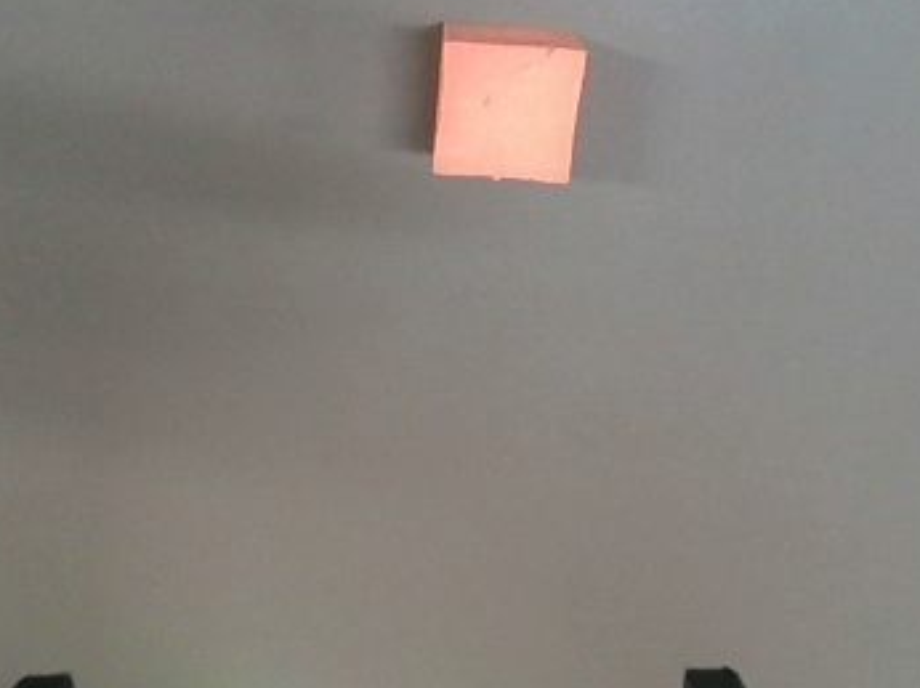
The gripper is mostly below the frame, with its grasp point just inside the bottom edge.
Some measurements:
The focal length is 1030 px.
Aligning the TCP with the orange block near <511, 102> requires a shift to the right.
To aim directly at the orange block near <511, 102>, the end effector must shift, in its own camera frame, up.
